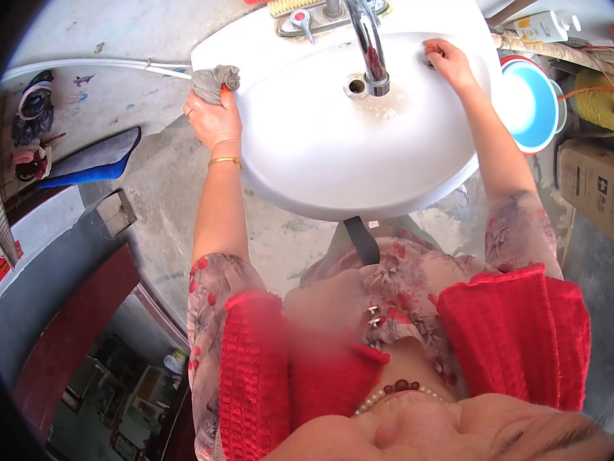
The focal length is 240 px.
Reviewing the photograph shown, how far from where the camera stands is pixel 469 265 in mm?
251

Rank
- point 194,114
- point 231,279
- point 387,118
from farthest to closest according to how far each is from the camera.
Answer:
point 387,118 → point 194,114 → point 231,279

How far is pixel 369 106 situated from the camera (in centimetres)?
45.1

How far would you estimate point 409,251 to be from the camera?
0.333 meters

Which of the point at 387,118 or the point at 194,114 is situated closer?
the point at 194,114

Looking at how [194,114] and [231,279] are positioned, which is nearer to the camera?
[231,279]

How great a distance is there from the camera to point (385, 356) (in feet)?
0.566

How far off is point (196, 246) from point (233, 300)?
11.9 cm

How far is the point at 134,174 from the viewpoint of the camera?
4.160 feet

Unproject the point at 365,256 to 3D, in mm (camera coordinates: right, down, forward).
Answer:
(82, 37, 326)

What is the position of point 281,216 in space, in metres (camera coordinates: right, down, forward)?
(-0.144, -0.079, 1.334)

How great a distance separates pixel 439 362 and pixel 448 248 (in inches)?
54.45

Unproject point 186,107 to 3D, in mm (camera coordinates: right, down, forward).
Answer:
(-217, -212, 333)

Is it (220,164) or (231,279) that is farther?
(220,164)

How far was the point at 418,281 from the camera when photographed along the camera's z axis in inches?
9.28

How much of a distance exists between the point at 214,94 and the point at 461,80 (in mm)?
402

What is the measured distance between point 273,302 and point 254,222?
3.947ft

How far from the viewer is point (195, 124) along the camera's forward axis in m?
0.344

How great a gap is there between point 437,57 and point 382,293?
0.392 m

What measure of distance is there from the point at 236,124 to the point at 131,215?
5.285 feet

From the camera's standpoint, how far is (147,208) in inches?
55.83

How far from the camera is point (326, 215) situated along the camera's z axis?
438 mm

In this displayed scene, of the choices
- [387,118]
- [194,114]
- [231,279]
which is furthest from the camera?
[387,118]
